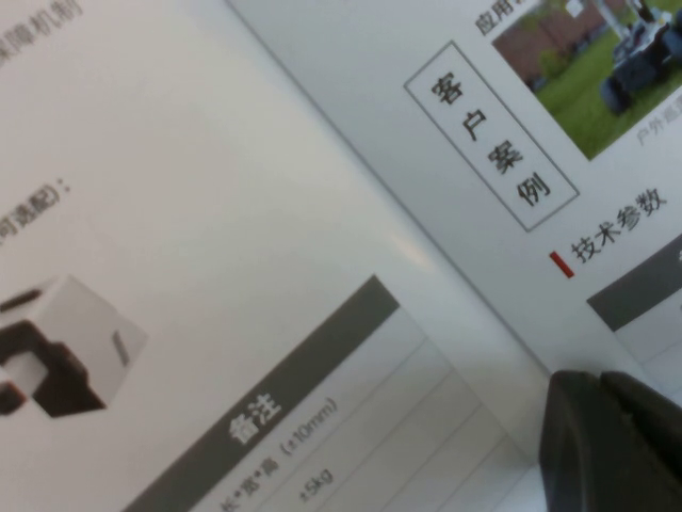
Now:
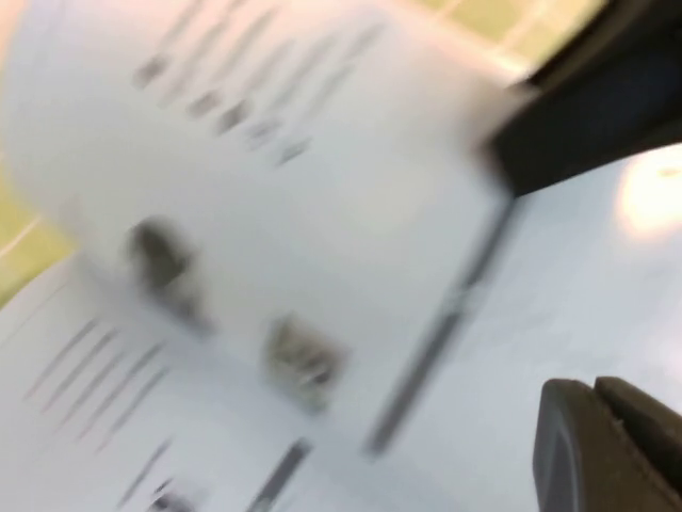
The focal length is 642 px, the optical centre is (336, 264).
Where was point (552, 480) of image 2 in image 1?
on the gripper
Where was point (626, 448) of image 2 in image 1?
on the gripper
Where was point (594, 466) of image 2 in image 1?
on the gripper
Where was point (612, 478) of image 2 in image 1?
on the gripper
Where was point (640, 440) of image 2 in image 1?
on the gripper
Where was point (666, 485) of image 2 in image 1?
on the gripper
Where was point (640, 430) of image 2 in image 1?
on the gripper
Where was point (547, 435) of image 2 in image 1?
on the gripper
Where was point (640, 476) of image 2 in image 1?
on the gripper
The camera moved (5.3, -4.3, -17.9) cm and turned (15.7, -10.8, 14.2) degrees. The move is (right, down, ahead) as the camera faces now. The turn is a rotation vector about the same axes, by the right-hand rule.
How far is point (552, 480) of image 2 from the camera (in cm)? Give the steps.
In image 1: it moves with the camera, so can't triangulate
Depth ~ 10.6 cm
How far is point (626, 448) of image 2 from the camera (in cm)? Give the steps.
In image 1: it moves with the camera, so can't triangulate
Depth ~ 8.5 cm
